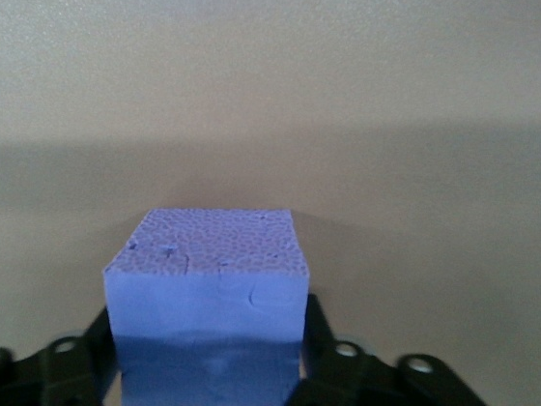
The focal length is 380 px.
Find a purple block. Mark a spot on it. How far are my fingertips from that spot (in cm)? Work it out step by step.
Where the fingertips would meet: at (216, 319), depth: about 16.4 cm
Purple block: at (208, 284), depth: about 10.8 cm
Ahead = object depth - fingertip depth = 10.8 - 16.4 = -5.6 cm
Right of the fingertips: about 0.1 cm
Down from the fingertips: about -3.1 cm
Distance = sqrt(ahead^2 + right^2 + down^2) = sqrt((-5.6)^2 + 0.1^2 + (-3.1)^2) = 6.4 cm
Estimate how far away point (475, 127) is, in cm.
14.5
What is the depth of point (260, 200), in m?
0.156
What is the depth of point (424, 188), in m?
0.153
